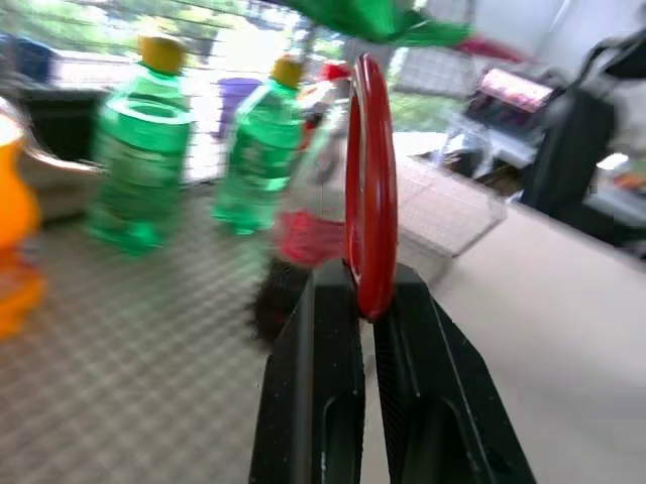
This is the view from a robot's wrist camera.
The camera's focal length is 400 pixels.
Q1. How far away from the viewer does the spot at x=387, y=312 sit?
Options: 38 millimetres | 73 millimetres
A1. 73 millimetres

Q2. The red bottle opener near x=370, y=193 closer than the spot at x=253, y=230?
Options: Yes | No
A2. Yes

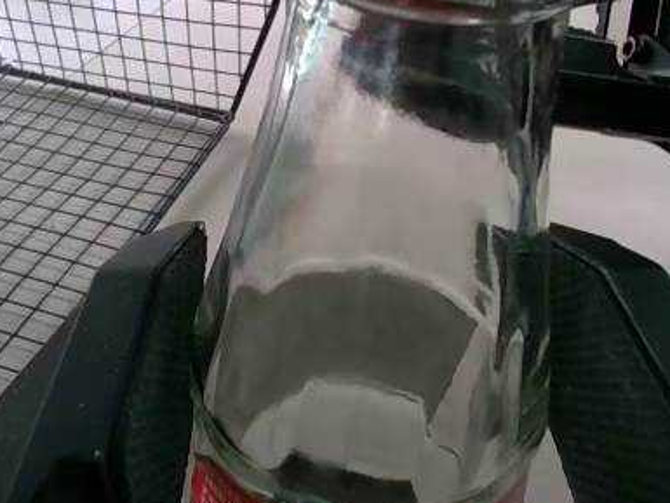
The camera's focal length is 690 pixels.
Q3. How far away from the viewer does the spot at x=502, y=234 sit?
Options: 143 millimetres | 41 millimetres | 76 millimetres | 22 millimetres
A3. 76 millimetres

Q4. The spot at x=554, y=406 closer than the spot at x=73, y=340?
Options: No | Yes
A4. No

